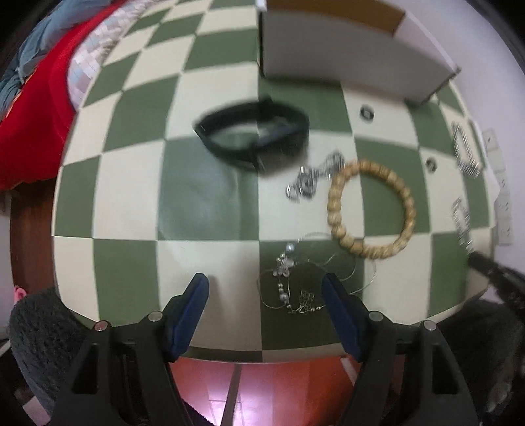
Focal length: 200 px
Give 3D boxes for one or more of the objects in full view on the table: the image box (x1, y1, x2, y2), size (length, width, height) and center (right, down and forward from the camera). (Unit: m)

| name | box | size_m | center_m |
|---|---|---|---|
| black fitness band | [194, 98, 309, 172] | [0.074, 0.051, 0.034] | [-0.008, -0.052, 0.125] |

